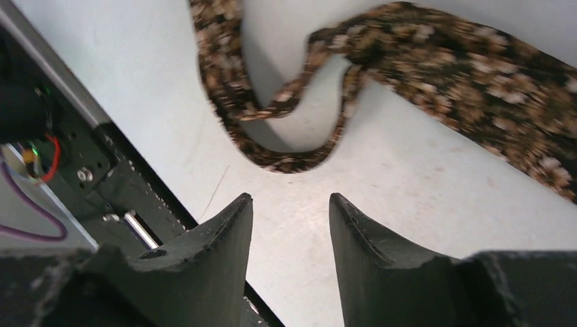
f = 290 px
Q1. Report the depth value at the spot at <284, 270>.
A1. Roughly 29.5 cm.

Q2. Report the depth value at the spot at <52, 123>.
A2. Roughly 29.7 cm.

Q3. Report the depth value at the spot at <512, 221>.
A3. Roughly 22.6 cm.

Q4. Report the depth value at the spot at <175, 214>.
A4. Roughly 31.0 cm.

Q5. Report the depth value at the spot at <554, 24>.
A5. Roughly 18.6 cm.

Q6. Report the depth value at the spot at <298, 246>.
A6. Roughly 28.3 cm.

